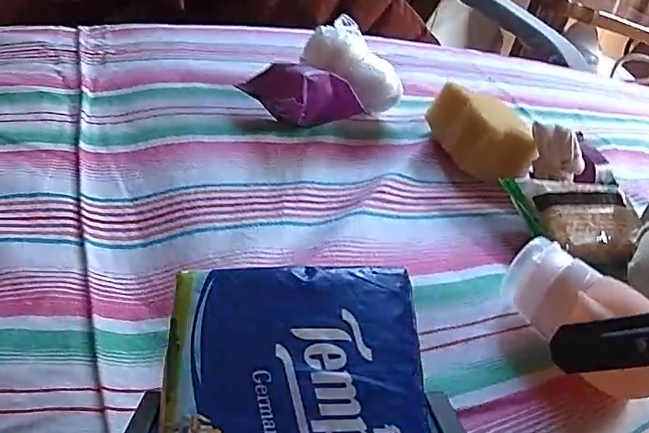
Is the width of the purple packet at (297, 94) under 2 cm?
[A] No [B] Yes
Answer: [A]
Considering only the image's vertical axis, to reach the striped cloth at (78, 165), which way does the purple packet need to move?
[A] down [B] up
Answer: [A]
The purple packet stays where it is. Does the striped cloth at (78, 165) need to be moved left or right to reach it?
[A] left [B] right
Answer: [B]
